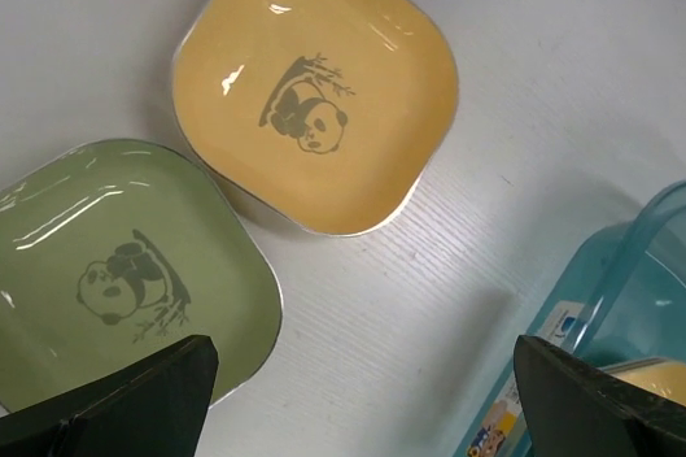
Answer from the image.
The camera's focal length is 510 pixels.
- the green plate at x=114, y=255 sideways correction: 0.140 meters left
